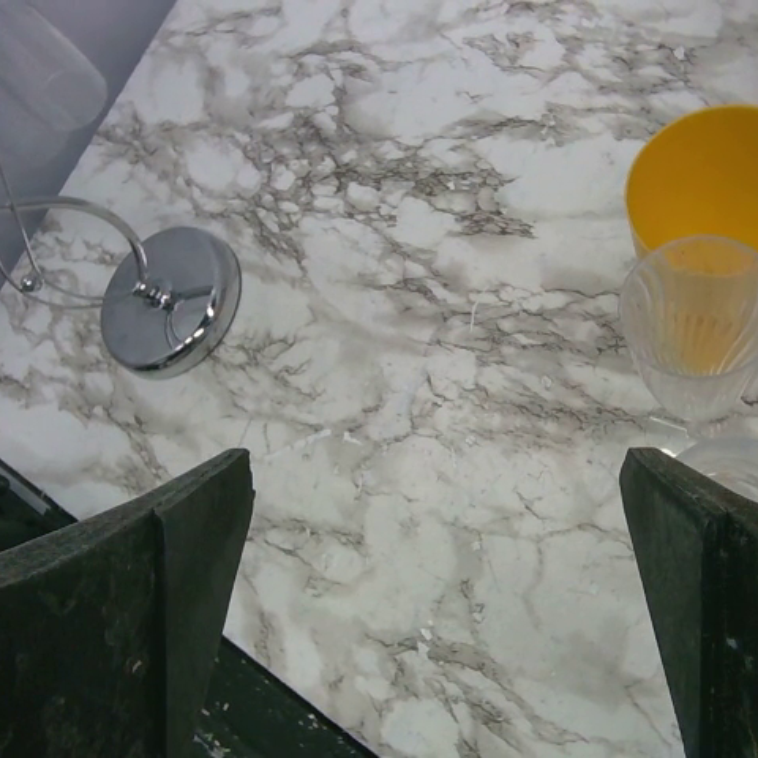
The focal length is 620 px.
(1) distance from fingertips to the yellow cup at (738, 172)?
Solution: ~8.9 inches.
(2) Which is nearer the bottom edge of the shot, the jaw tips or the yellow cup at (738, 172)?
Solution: The jaw tips.
